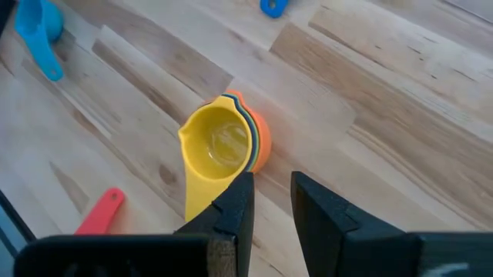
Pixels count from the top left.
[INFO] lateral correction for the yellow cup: Left by 4.1 cm
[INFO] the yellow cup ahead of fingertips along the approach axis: 16.2 cm
